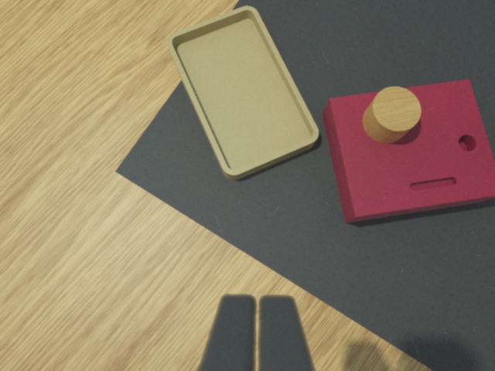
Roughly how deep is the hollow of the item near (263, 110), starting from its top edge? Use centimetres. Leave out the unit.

1.1

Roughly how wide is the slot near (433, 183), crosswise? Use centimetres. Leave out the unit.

0.6

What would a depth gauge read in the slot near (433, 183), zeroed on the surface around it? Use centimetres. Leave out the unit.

0.5

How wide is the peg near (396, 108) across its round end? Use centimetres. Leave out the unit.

3.5

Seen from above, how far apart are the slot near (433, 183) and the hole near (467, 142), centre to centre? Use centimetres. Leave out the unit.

4.4

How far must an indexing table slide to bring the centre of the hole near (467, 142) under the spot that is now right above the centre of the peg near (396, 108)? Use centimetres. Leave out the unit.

6.5

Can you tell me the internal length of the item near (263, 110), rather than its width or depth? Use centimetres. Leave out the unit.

12.9

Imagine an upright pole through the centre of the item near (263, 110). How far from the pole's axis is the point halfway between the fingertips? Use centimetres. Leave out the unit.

17.1

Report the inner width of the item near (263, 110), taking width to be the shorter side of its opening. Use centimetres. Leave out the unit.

7.6

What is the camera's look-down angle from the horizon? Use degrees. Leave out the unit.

77

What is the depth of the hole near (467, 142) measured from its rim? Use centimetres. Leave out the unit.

1.3

